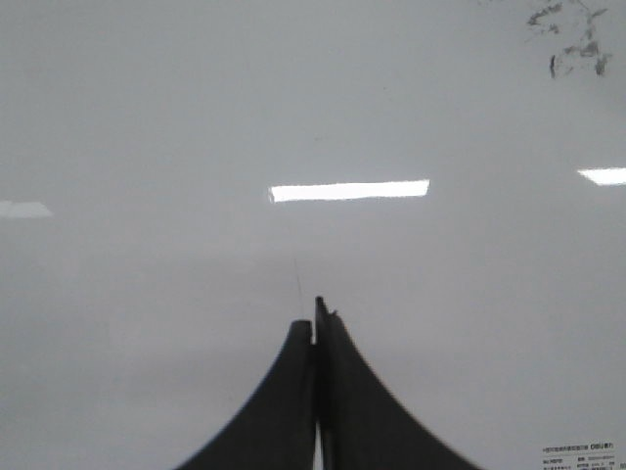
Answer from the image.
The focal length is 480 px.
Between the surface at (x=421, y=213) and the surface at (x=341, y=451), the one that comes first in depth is the surface at (x=341, y=451).
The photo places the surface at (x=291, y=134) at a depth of 31.7 cm.
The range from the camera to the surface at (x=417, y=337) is 31.7 cm.
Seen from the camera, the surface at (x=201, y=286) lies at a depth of 31.7 cm.
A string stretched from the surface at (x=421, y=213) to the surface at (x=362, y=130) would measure 6.7 cm.
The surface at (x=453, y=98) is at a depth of 31.7 cm.
